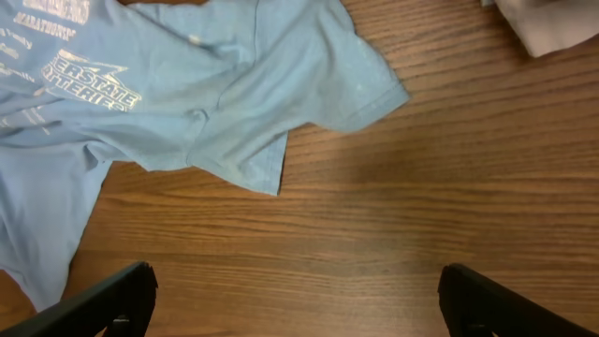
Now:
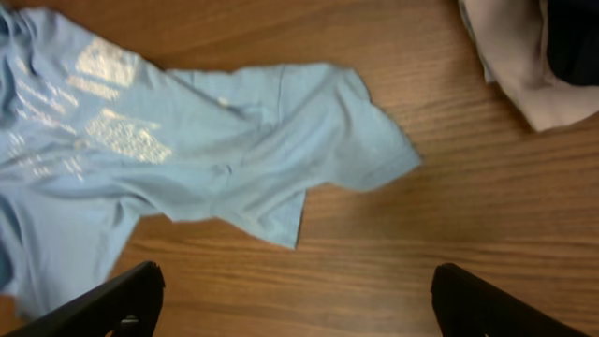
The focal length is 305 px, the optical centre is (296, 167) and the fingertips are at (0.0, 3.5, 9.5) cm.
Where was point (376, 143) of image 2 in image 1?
[361, 79]
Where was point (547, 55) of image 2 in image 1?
out of view
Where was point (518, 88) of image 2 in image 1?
[517, 6]
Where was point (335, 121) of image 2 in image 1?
[317, 55]
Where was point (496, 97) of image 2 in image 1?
[492, 23]
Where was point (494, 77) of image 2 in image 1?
out of view
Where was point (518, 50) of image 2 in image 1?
out of view
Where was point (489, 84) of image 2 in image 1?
[485, 8]
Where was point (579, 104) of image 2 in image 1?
[584, 20]
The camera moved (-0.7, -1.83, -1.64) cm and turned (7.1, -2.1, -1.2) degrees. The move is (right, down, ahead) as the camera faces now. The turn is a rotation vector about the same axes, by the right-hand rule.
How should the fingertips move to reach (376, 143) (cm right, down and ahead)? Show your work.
Match in image 1: (361, 79)
Lens distortion: small
Without the rotation = (361, 79) rotated by (-7.1, 2.1, 1.2) degrees = (372, 120)
Parallax in y = 120 - 143 = -23 px
Pixels from centre = 120 - 167 = -47 px
Depth = (focal length · move down - pixels from centre · move ahead) / parallax = (305 · (-1.83) - (-47) · (-1.64)) / (-23) = (-558.15 - 77.08) / (-23) = -635.23 / (-23) = 27.6 cm
Right of the camera = (x - centre x) · depth / focal length = (376 - 296) · 27.6 / 305 = 7.2 cm
Down from the camera = (y - centre y) · depth / focal length = (143 - 167) · 27.6 / 305 = -2.2 cm
From the fingertips = (right, down, depth) - fingertips = (7.2, -2.2, 27.6) - (0.0, 3.5, 9.5) = (7.2, -5.7, 18.1) cm
Would the fingertips close on that exact spot? no
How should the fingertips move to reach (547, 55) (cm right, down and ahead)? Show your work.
Match in image 1: out of view, so can't triangulate
Depth ≈ 17.0 cm
Right of the camera ≈ 14.2 cm
Down from the camera ≈ -6.3 cm
From the fingertips = (right, down, depth) - fingertips = (14.2, -6.3, 17.0) - (0.0, 3.5, 9.5) = (14.2, -9.8, 7.5) cm
Would the fingertips close on that exact spot? no
